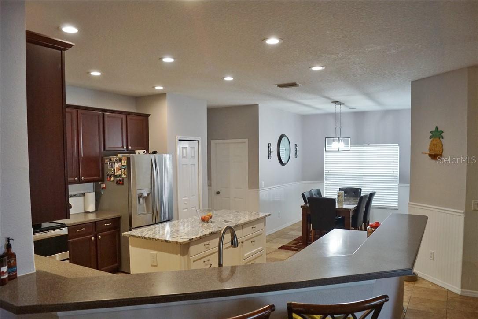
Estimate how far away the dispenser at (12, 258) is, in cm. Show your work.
Edges: (9, 237), (13, 279)
Physical span: about 23.8 cm
Span in the image = sqrt((13 - 9)^2 + (279 - 237)^2) = 42 px
Focal length: about 360 px
Depth = focal length * physical span / span in the image = 360 * 23.8 / 42 = 204.0 cm
